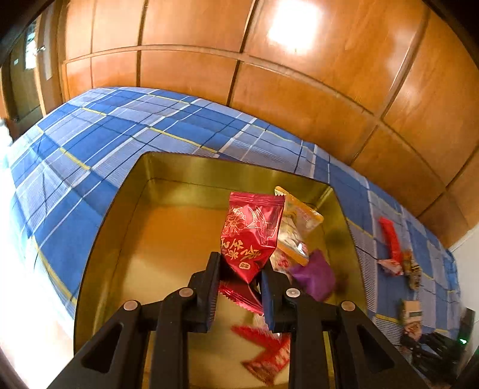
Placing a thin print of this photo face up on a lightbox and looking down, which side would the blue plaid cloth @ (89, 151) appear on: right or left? left
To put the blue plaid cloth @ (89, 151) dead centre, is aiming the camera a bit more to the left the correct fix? yes
